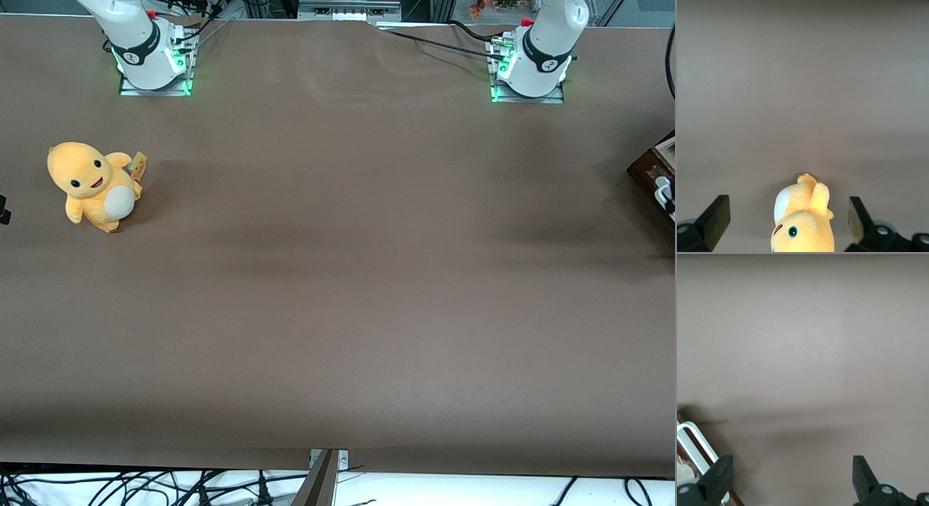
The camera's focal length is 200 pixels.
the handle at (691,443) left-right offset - 0.23 m to the left
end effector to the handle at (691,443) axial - 0.24 m
